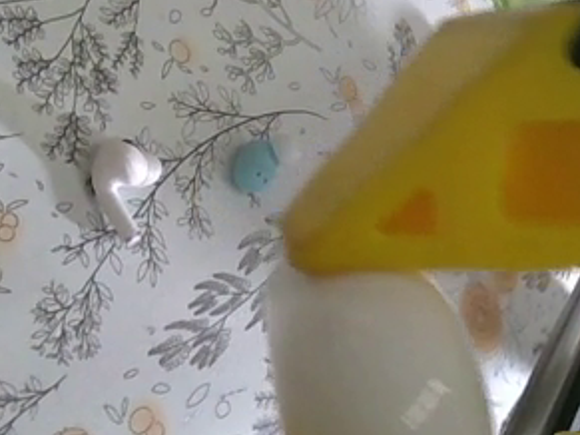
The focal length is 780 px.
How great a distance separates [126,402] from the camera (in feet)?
0.818

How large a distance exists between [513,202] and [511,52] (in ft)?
0.047

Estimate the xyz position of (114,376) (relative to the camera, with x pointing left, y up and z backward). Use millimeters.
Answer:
(53, -48, -248)

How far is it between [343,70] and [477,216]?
0.967 ft

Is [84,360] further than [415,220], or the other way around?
[84,360]

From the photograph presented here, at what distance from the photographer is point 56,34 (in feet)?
0.843

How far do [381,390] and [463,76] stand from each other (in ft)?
0.100

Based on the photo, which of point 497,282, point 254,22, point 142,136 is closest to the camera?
point 142,136

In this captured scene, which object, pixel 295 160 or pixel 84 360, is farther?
pixel 295 160

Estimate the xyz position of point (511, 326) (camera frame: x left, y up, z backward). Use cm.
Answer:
(-12.2, -6.0, -41.9)

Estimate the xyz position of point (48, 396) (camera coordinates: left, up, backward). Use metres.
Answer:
(0.068, -0.051, -0.233)

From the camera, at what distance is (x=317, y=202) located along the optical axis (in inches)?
3.24

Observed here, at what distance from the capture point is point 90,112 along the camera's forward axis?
26.0 cm

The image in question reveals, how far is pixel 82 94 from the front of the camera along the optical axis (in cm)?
26.0

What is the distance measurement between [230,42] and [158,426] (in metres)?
0.147

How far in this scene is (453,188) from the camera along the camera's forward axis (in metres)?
0.073

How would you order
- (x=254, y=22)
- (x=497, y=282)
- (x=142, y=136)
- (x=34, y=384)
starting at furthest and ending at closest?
(x=497, y=282) → (x=254, y=22) → (x=142, y=136) → (x=34, y=384)

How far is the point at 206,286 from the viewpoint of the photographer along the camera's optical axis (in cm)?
27.9

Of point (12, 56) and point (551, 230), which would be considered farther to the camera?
point (12, 56)

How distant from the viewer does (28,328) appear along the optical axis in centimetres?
23.2

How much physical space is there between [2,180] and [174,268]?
63mm

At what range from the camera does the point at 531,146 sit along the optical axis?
7.3 cm
